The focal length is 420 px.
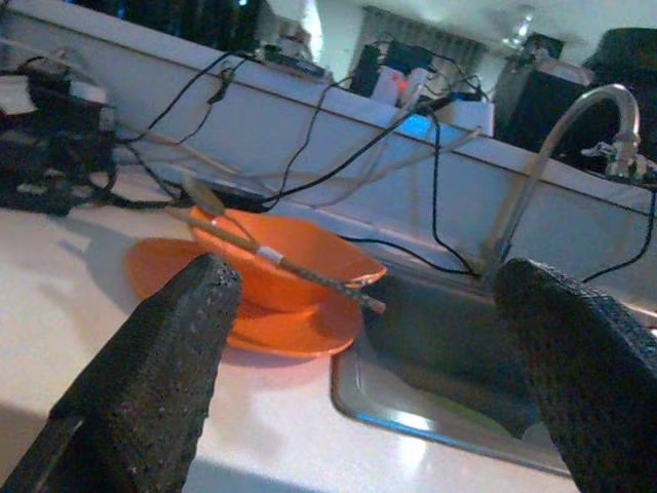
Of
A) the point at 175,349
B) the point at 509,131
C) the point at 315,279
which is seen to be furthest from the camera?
the point at 509,131

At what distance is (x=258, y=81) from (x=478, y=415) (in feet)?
2.028

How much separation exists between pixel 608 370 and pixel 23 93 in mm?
706

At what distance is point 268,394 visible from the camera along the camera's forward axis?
0.955ft

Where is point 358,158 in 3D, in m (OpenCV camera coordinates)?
(0.041, -0.148, 0.675)

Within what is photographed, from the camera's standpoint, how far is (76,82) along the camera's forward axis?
599mm

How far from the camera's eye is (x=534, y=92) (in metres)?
0.742

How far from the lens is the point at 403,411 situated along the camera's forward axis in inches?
12.60

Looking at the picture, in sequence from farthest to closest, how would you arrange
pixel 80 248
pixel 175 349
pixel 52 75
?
pixel 52 75, pixel 80 248, pixel 175 349

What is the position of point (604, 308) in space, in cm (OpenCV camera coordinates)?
(4.8, 1.0, 7.3)

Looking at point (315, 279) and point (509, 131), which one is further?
point (509, 131)

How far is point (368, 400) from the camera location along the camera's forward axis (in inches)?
12.48

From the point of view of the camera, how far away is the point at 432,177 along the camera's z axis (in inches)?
26.85

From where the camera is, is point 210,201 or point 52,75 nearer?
point 210,201

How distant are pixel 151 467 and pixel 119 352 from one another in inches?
0.70

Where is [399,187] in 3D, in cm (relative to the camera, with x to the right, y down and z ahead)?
(11.1, -10.4, 69.4)

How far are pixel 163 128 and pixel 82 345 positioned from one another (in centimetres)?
49.4

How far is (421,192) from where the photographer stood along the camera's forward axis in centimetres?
69.4

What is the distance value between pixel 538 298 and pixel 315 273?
0.255 meters

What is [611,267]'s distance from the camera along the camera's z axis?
0.718 m

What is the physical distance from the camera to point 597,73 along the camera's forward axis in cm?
73.9

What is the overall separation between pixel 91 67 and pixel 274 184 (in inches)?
13.87

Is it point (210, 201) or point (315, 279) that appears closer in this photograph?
point (315, 279)
